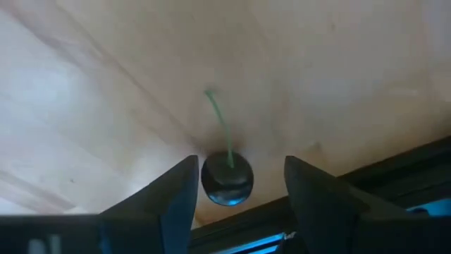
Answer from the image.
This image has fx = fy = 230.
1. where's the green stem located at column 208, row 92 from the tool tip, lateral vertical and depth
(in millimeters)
Left by 17 millimetres; up by 37 millimetres; back by 10 millimetres.
